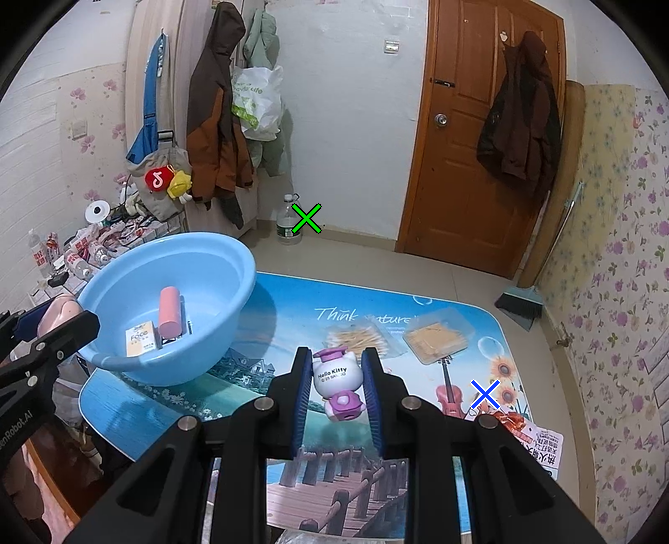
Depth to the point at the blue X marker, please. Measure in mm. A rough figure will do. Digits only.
267
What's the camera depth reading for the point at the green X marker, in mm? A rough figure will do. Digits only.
1711
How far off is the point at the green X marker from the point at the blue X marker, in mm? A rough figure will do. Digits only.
1615
